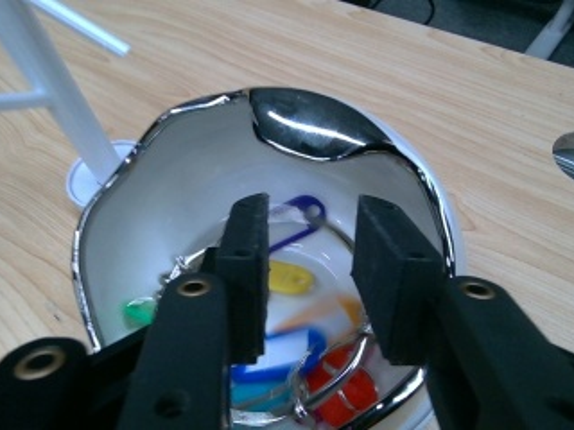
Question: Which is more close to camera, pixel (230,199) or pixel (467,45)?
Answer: When pixel (230,199) and pixel (467,45) are compared by distance to the camera, the closer is pixel (230,199).

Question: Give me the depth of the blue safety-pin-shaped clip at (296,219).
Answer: The camera sees the blue safety-pin-shaped clip at (296,219) at a depth of 0.195 m.

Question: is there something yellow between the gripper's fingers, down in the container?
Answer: yes, a small yellow piece is visible there.

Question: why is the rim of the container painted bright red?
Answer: the rim isn't red, it's a shiny silver colour.

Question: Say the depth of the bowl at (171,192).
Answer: The distance between the lens and the bowl at (171,192) is 0.173 m.

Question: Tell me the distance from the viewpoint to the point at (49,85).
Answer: Along the camera's viewing axis, the point at (49,85) is 0.184 m out.

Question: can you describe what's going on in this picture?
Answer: a black two-fingered gripper is hovering over a white container with a shiny silver rim, which sits on a light wood-look surface. inside are several colourful plastic pieces and some metal rings, a bit blurry in places. part of a white frame or stand shows at the upper left.

